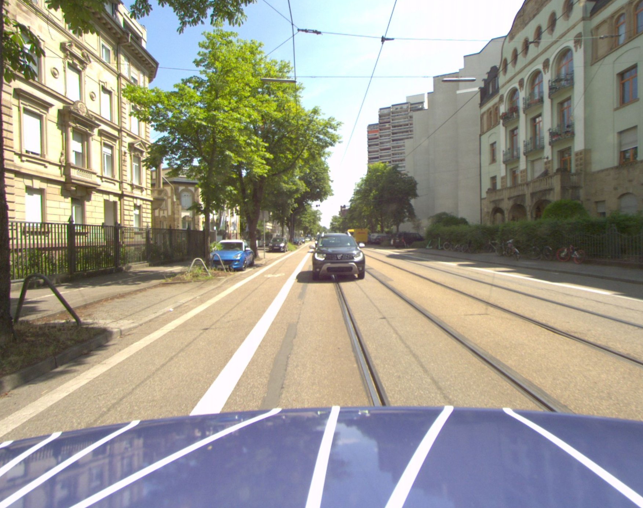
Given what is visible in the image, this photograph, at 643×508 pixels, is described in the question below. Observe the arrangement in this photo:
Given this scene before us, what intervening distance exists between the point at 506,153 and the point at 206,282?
95.4ft

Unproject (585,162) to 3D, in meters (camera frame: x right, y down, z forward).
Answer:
(17.02, -5.90, 20.49)

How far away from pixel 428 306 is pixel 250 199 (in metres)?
17.5

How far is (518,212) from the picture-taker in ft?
92.8

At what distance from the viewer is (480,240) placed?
2412 cm

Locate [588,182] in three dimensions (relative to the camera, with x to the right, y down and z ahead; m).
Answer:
(17.22, -4.56, 20.50)

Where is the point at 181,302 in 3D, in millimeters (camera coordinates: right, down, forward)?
(-3713, 1286, 9153)

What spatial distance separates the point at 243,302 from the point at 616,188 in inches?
882

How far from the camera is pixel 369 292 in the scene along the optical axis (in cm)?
965

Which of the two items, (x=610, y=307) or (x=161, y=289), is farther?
(x=161, y=289)

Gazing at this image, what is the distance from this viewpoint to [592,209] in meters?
20.6

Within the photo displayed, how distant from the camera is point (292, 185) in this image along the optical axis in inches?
1535

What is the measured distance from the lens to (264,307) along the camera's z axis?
8.20 metres

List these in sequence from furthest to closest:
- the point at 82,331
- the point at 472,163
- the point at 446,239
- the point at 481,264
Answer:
the point at 472,163 → the point at 446,239 → the point at 481,264 → the point at 82,331

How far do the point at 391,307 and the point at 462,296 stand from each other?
2.32 meters

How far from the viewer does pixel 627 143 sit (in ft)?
60.0

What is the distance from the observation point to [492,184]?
3349 cm

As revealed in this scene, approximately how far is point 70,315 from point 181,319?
7.78ft

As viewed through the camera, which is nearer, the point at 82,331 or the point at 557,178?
the point at 82,331

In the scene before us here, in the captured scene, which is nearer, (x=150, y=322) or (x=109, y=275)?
(x=150, y=322)

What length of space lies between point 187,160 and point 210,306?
7140 mm

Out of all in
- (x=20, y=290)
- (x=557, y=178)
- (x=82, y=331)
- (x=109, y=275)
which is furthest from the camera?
(x=557, y=178)

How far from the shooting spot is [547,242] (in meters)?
16.5
